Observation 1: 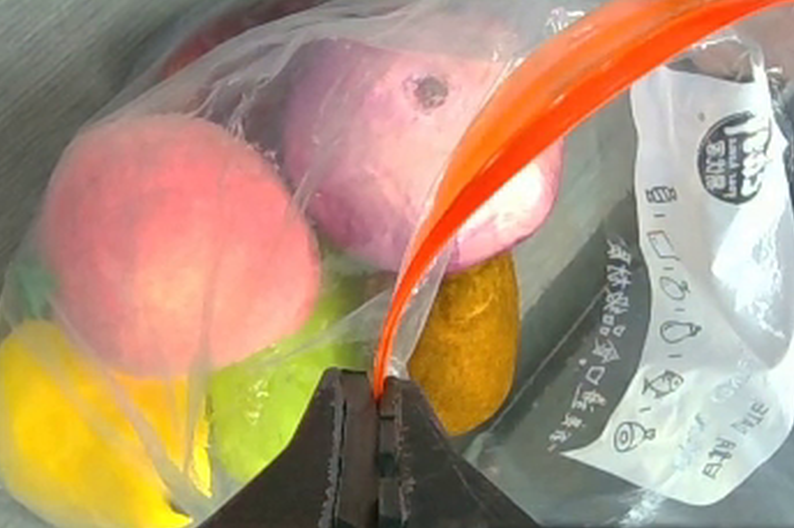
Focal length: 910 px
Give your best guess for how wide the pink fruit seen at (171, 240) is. 63 mm
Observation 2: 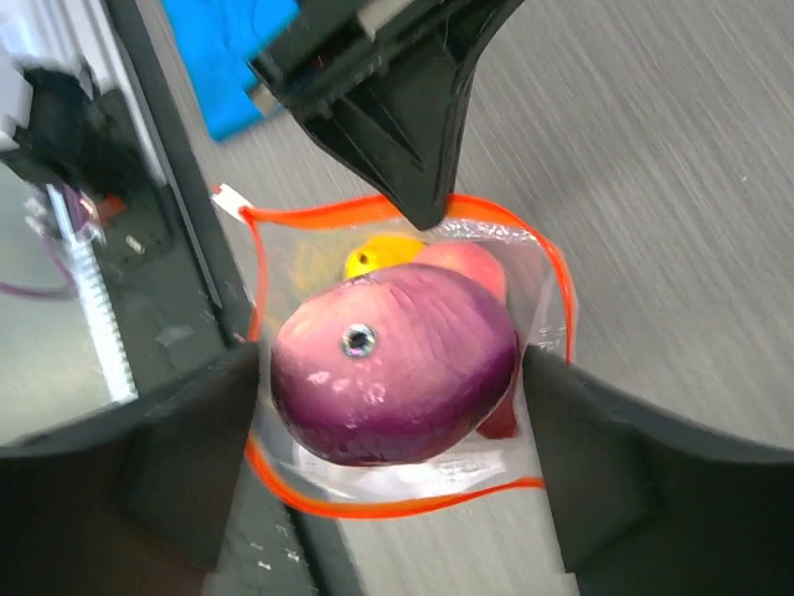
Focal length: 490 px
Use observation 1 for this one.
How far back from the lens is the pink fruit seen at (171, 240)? 223 mm
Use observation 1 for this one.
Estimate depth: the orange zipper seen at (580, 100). 128 mm
